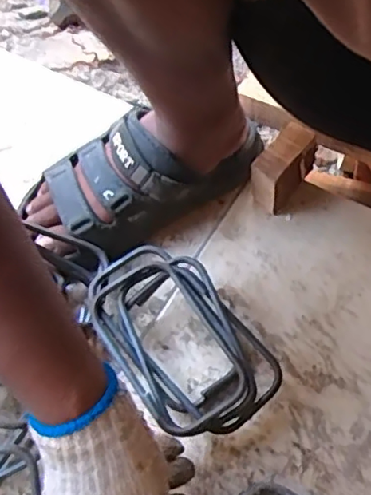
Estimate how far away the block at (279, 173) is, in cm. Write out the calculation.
Edges: (310, 131), (255, 202)
Physical size ≈ 9.1 cm
Apparent size = √((310 − 255)² + (202 − 131)²) = 90 px
Focal length ≈ 580 px
Depth = focal length × physical size ÷ apparent size = 580 × 9.1 ÷ 90 = 58.6 cm
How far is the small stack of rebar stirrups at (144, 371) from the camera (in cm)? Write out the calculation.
Edges: (110, 262), (240, 427)
Physical size ≈ 17.8 cm
Apparent size = √((240 − 110)² + (427 − 262)²) = 210 px
Depth = focal length × physical size ÷ apparent size = 580 × 17.8 ÷ 210 = 49.2 cm
